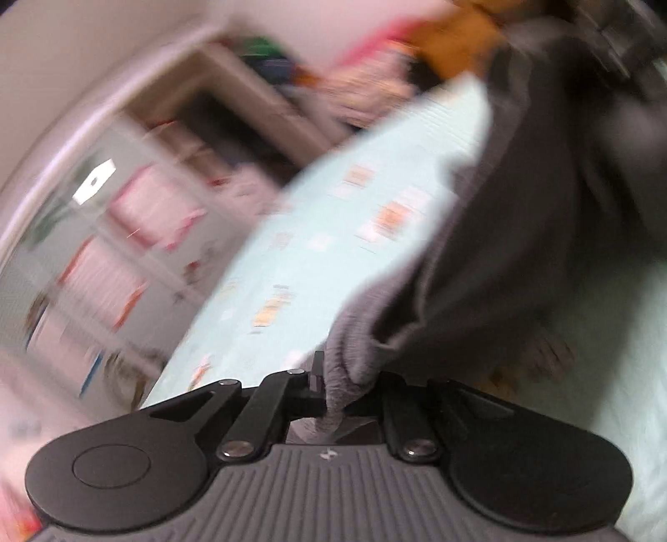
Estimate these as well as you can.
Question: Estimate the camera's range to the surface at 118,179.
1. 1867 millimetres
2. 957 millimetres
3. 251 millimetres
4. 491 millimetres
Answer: 1. 1867 millimetres

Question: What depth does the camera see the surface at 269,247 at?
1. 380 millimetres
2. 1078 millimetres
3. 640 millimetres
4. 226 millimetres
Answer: 2. 1078 millimetres

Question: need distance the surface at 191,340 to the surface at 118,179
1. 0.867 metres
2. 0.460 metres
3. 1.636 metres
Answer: 3. 1.636 metres

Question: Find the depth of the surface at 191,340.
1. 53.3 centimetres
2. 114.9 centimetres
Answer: 2. 114.9 centimetres

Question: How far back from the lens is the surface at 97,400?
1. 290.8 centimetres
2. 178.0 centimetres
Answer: 2. 178.0 centimetres

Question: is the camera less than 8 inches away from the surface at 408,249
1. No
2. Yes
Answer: 1. No

